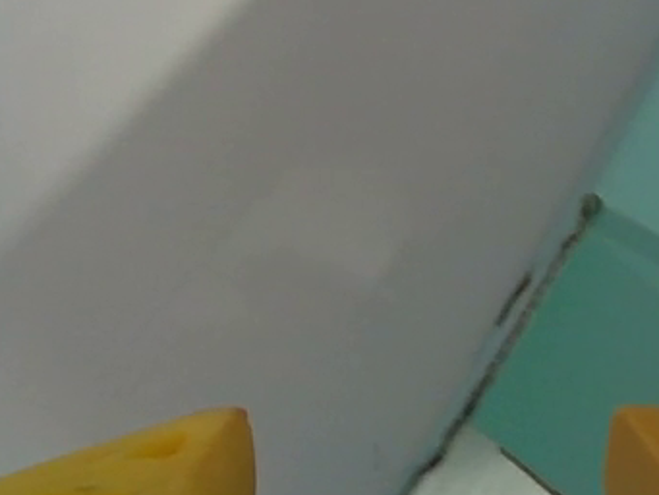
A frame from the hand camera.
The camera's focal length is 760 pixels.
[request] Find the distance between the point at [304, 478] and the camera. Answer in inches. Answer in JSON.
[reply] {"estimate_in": 7.5}
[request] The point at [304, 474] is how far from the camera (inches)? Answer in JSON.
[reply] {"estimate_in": 7.5}
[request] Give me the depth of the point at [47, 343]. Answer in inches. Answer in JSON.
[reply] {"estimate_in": 7.2}
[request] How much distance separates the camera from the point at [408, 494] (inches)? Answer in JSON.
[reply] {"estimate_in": 7.7}
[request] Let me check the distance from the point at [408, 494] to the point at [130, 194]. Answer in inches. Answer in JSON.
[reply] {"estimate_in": 4.0}
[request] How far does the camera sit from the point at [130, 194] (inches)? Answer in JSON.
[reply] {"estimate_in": 7.6}
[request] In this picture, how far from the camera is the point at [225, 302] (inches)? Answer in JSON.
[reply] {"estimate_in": 7.6}
